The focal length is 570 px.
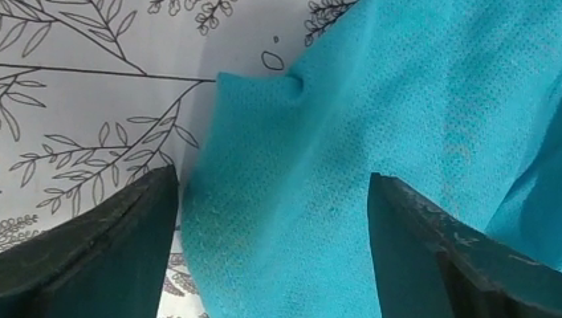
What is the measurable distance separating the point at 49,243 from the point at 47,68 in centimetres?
5.1

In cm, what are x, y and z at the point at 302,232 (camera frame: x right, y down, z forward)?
(0.6, 2.1, 16.5)

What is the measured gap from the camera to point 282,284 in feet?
0.56

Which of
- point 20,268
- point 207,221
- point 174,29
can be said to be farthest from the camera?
point 207,221

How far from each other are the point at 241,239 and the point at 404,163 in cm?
5.1

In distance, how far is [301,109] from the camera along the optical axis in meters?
0.15

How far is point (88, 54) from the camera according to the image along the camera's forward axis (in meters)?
0.13

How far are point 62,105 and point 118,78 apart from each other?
1.5 cm

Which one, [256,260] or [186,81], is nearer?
[186,81]

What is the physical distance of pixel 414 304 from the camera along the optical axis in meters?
0.10

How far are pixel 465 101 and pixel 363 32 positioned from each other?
4.0 cm

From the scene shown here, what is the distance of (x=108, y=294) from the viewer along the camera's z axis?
0.10 m

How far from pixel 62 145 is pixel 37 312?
77 mm

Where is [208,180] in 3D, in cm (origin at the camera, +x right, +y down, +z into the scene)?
(-1.9, 0.6, 15.2)

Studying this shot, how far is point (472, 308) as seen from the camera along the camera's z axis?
73mm

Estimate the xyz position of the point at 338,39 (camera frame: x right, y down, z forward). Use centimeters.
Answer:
(1.5, -3.1, 14.3)

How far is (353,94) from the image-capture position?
0.15 metres

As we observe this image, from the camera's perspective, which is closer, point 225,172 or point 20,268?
point 20,268

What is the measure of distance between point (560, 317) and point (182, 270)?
5.02 inches

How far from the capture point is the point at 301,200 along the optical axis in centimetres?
15.9

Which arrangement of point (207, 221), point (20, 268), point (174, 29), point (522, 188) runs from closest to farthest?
point (20, 268) → point (174, 29) → point (207, 221) → point (522, 188)

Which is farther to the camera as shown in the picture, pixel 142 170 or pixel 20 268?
pixel 142 170

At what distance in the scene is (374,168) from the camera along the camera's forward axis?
0.534 feet
